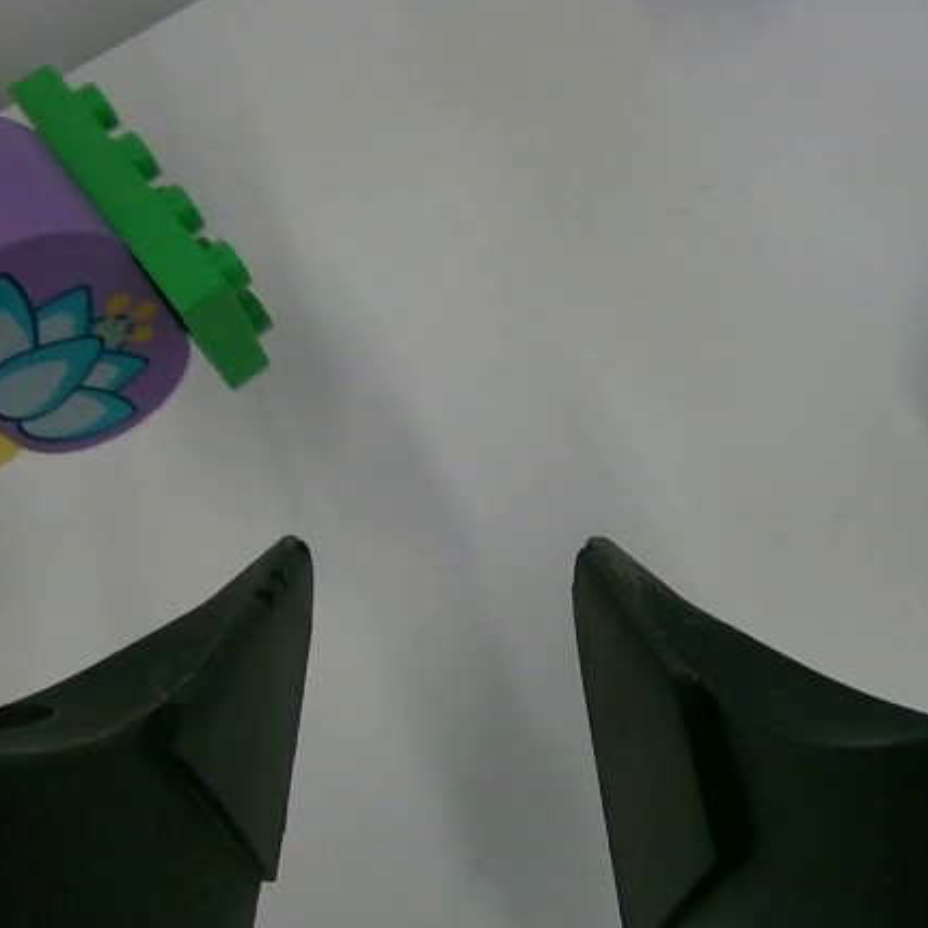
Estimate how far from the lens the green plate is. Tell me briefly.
The range from the camera to the green plate is 14.4 centimeters.
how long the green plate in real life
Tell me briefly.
At full length, the green plate measures close to 7.1 centimeters.
